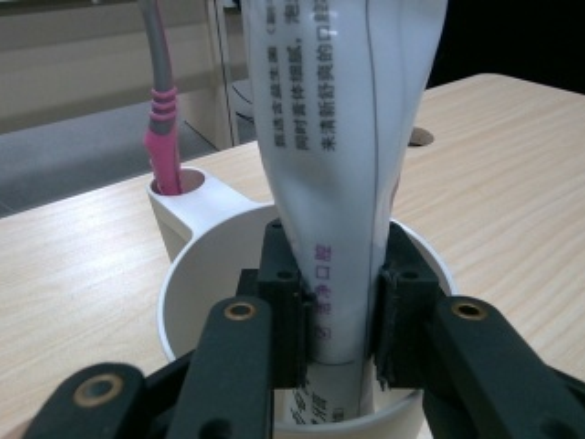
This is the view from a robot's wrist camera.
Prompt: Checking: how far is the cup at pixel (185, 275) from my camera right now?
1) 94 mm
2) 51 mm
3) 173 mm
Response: 1

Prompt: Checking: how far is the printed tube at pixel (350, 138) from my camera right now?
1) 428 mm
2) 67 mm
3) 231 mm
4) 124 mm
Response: 2

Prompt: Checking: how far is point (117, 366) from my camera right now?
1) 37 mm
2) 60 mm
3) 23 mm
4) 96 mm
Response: 2

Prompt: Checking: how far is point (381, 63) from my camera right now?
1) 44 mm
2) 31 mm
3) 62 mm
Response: 3

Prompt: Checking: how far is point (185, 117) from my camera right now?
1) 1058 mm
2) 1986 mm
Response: 2

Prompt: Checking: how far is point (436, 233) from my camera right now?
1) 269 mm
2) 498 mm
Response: 1

